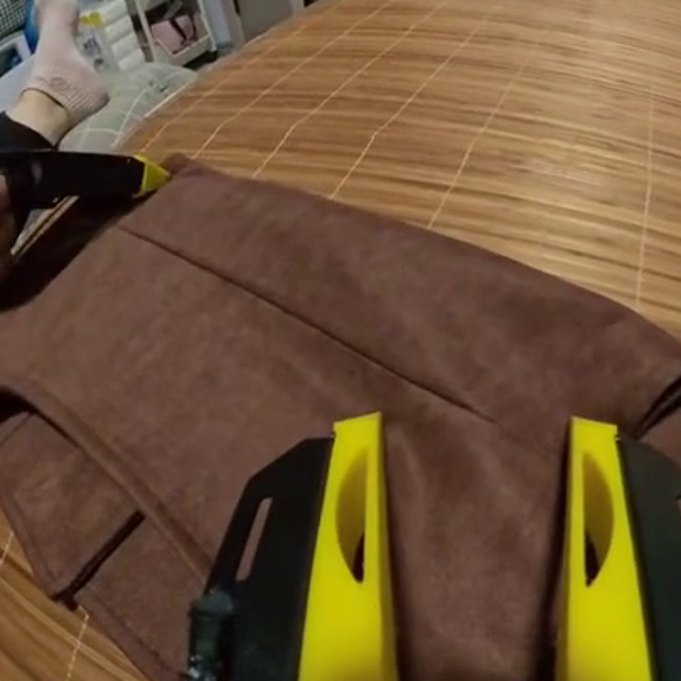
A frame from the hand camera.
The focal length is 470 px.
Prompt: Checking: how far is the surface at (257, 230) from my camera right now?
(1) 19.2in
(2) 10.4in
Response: (2) 10.4in

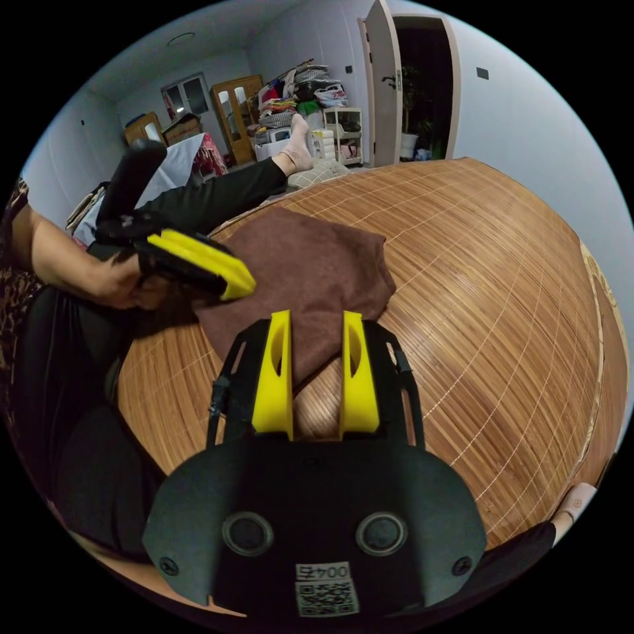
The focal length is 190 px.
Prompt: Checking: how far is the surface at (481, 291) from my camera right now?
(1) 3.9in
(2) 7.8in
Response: (2) 7.8in

